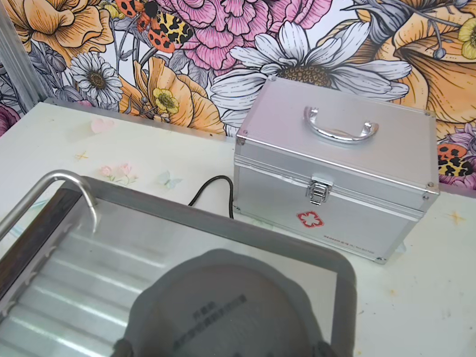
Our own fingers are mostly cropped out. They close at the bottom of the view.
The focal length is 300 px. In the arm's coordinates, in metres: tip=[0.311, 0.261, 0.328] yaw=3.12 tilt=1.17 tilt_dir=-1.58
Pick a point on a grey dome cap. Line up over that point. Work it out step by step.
Grey dome cap: at (220, 321)
Where the gripper would land: (225, 355)
Gap right in the image ≈ -0.002 m
Gap up in the image ≈ 0.009 m
Image right, in the arm's axes = (cos(yaw), sin(yaw)) = (cos(3.12), sin(3.12)) = (-1.000, 0.022)
Image up, in the arm's axes = (-sin(yaw), cos(yaw)) = (-0.022, -1.000)
Move = gap right × image right + gap up × image up = -0.002 × (-1.000, 0.022) + 0.009 × (-0.022, -1.000) = (0.002, -0.009) m
New position = tip + move = (0.311, 0.261) + (0.002, -0.009) = (0.313, 0.252) m
Length of the move = √(0.002² + (-0.009)²) = 0.009 m
Already lined up (within 0.02 m)? 0.009 < 0.02, so yes
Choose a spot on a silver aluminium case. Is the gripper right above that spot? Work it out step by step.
Silver aluminium case: at (336, 171)
Where the gripper would land: (225, 355)
Gap right in the image ≈ 0.141 m
Gap up in the image ≈ 0.244 m
Image right, in the arm's axes = (cos(yaw), sin(yaw)) = (cos(3.12), sin(3.12)) = (-1.000, 0.022)
Image up, in the arm's axes = (-sin(yaw), cos(yaw)) = (-0.022, -1.000)
Move = gap right × image right + gap up × image up = 0.141 × (-1.000, 0.022) + 0.244 × (-0.022, -1.000) = (-0.146, -0.241) m
New position = tip + move = (0.311, 0.261) + (-0.146, -0.241) = (0.165, 0.020) m
Length of the move = √((-0.146)² + (-0.241)²) = 0.282 m
Lined up (within 0.02 m)? 0.282 ≥ 0.02, so no
